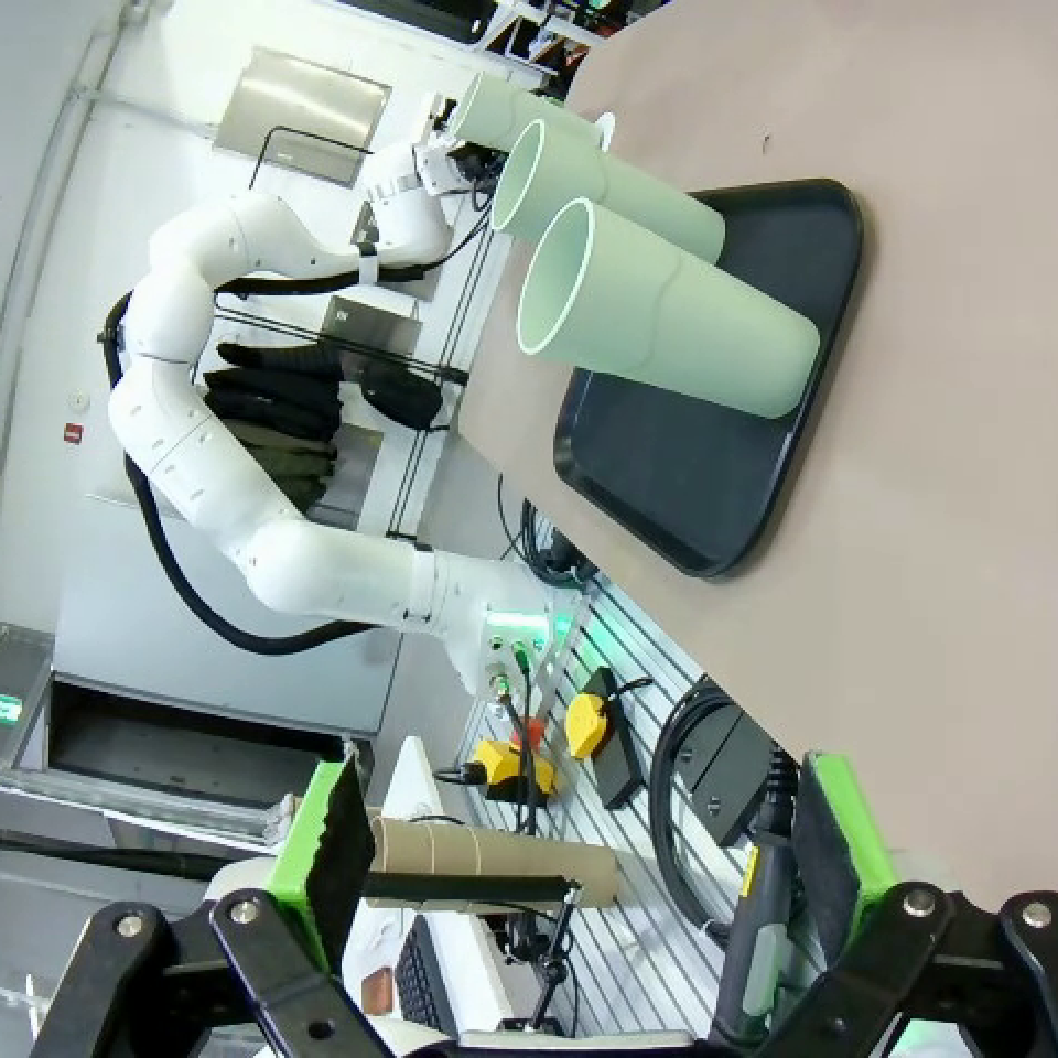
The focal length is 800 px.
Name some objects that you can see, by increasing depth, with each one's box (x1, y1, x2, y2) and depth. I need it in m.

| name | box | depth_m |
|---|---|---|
| light green cup | [518, 198, 820, 419] | 0.367 |
| light green cup | [492, 119, 725, 262] | 0.482 |
| black tray | [553, 179, 862, 577] | 0.529 |
| cardboard tube | [373, 818, 617, 906] | 0.681 |
| light green cup | [450, 73, 602, 152] | 0.779 |
| black keyboard | [395, 915, 458, 1038] | 1.027 |

